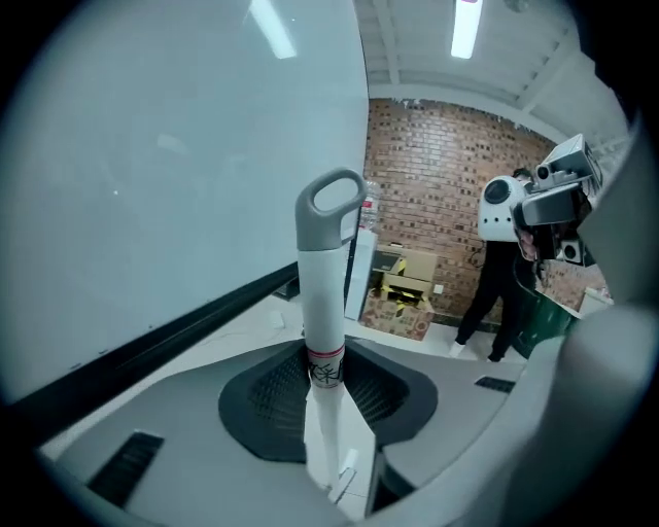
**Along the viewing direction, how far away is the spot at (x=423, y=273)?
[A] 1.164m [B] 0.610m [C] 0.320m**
[A] 1.164m

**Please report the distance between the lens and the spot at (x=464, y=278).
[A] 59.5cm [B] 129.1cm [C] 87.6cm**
[B] 129.1cm

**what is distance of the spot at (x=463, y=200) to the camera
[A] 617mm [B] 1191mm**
[B] 1191mm

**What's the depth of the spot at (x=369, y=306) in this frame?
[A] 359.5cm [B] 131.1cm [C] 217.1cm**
[B] 131.1cm

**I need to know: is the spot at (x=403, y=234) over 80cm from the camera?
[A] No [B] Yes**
[B] Yes

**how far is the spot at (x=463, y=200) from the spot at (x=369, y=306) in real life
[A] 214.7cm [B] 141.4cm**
[B] 141.4cm

